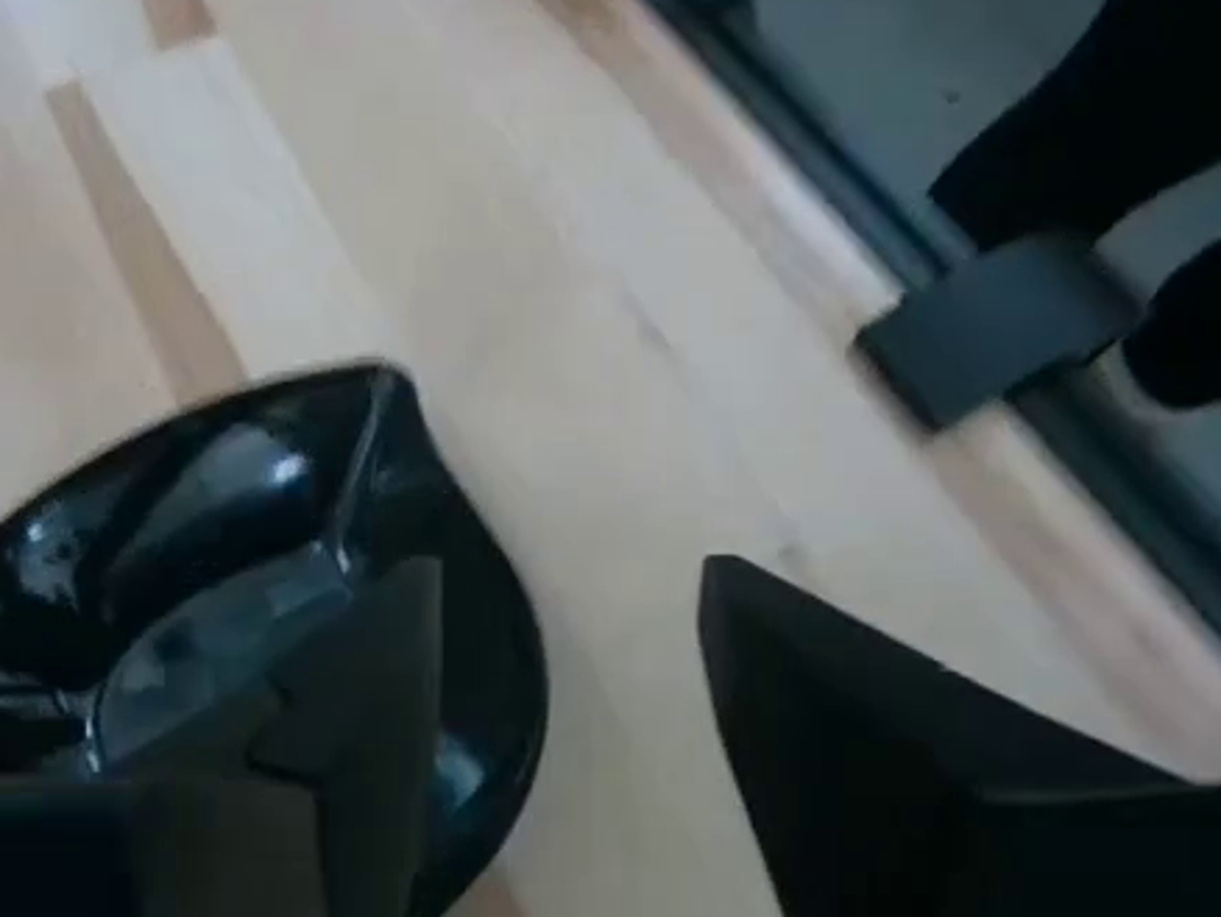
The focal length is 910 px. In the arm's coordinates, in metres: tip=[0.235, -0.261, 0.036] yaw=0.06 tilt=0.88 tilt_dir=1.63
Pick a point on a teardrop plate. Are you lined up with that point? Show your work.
Teardrop plate: at (196, 620)
Where the gripper would land if it went straight down: (557, 702)
Offset right in the image ≈ -0.058 m
Offset up in the image ≈ 0.009 m
Image right, in the arm's axes = (cos(yaw), sin(yaw)) = (cos(0.06), sin(0.06)) = (0.998, 0.060)
Image up, in the arm's axes = (-sin(yaw), cos(yaw)) = (-0.060, 0.998)
Move = offset right * image right + offset up * image up = -0.058 * (0.998, 0.060) + 0.009 * (-0.060, 0.998) = (-0.058, 0.006) m
Target = tip + move = (0.235, -0.261) + (-0.058, 0.006) = (0.177, -0.255) m
Distance to move = sqrt((-0.058)^2 + 0.006^2) = 0.058 m
Lined up (within 0.02 m)? 0.058 >= 0.02, so no
